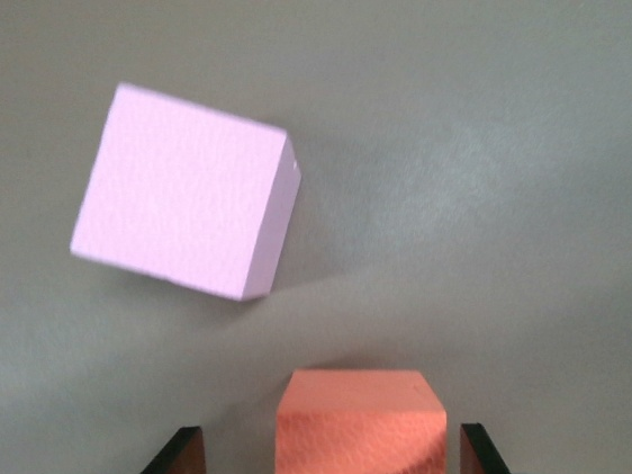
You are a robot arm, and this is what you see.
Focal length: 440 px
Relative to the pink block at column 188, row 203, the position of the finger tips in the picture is lower.
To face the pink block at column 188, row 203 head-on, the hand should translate 1.8 inches left and 3.3 inches up.
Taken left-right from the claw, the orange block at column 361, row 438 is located 0.4 inches right.
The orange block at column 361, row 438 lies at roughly 5.5 inches from the camera.
